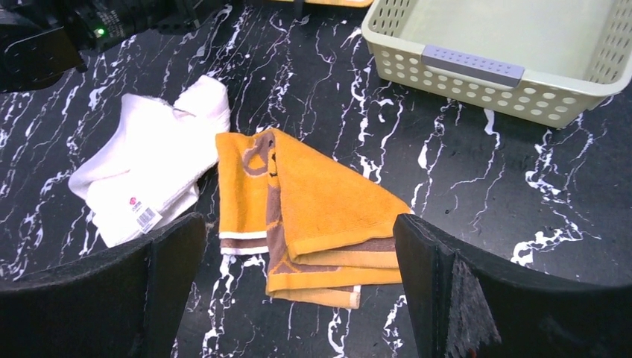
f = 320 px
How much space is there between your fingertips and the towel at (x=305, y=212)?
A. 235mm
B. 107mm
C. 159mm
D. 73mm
C. 159mm

